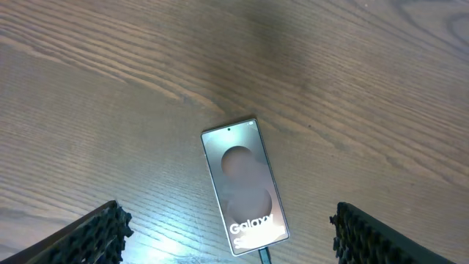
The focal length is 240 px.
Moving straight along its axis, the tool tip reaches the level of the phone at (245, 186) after 7 inches.
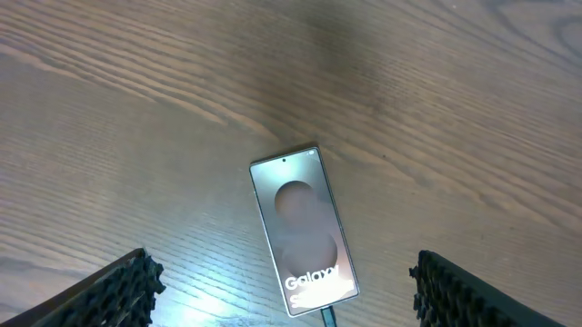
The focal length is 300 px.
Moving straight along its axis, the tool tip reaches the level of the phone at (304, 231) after 7 inches.
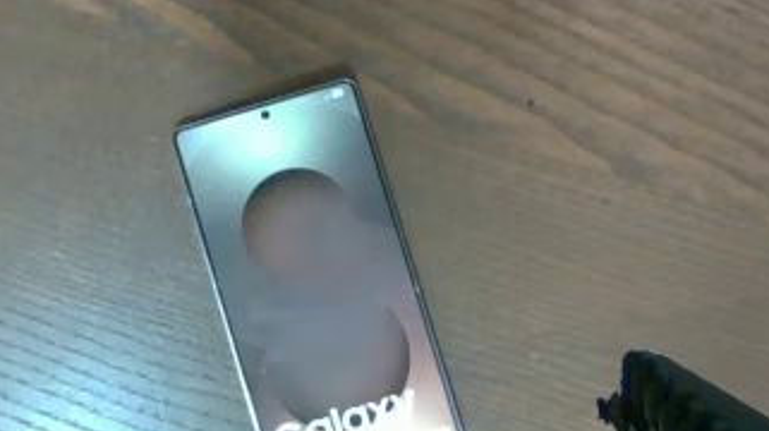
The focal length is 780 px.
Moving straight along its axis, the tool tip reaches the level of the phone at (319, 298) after 7 inches.
